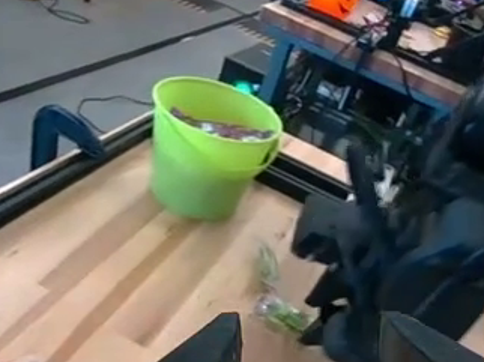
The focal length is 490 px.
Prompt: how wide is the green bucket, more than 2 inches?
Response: yep

